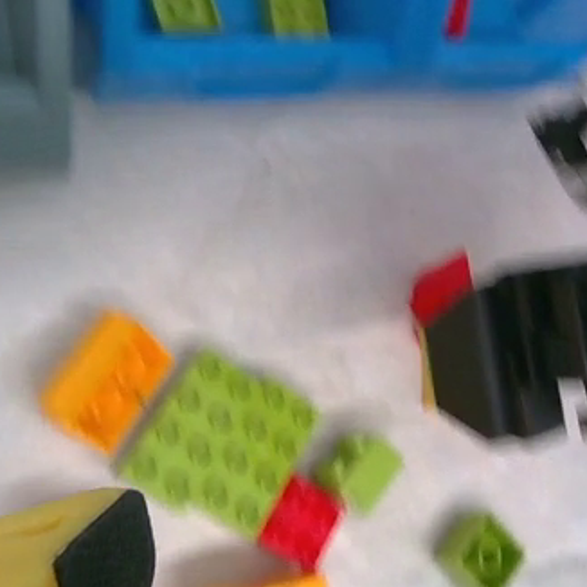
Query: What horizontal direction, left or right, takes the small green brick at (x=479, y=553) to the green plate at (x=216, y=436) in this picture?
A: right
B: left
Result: B
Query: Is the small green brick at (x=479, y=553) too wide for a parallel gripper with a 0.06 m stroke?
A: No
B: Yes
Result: A
